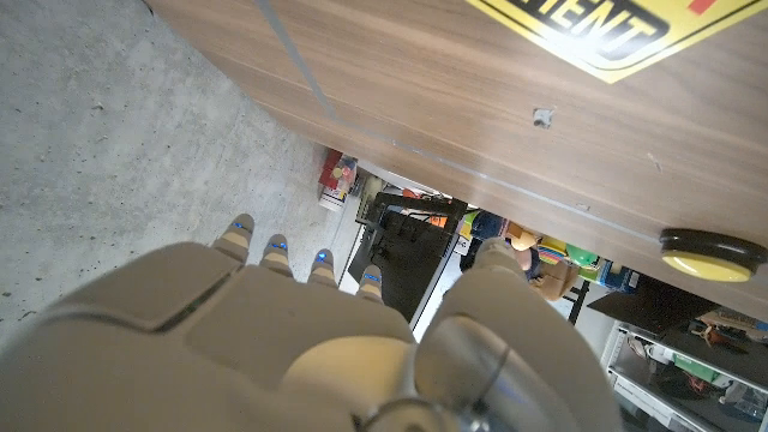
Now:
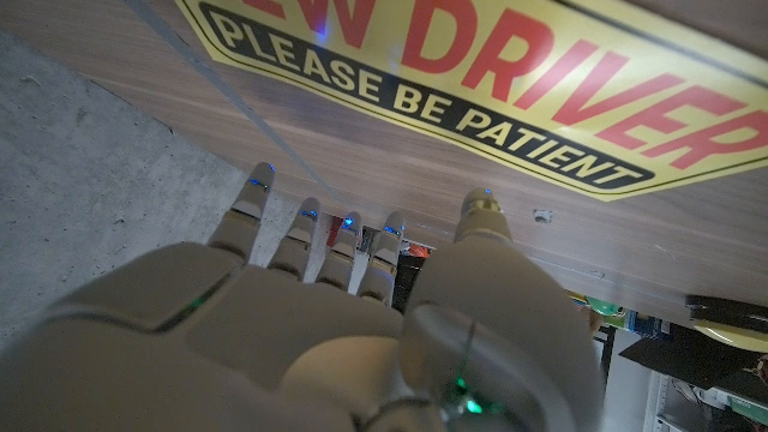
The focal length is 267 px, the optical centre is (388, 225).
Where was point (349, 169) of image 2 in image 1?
[348, 63]
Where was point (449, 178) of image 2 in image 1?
[453, 64]
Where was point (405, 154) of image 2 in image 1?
[410, 25]
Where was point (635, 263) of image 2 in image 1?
[623, 185]
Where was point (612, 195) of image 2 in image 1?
[619, 70]
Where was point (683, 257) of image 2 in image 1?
[671, 169]
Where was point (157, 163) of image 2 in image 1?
[137, 48]
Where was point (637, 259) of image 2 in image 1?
[626, 179]
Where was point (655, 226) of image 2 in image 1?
[653, 120]
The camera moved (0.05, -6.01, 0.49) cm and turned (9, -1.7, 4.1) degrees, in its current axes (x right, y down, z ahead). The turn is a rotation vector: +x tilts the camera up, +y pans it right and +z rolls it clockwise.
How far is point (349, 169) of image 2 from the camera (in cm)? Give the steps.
Match in image 1: (348, 63)
Lens distortion: small, but non-square pixels can throw off triangulation
Depth by eye ~ 35.1 cm
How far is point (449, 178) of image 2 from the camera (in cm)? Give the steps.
Match in image 1: (453, 64)
Lens distortion: small, but non-square pixels can throw off triangulation
Depth by eye ~ 26.2 cm
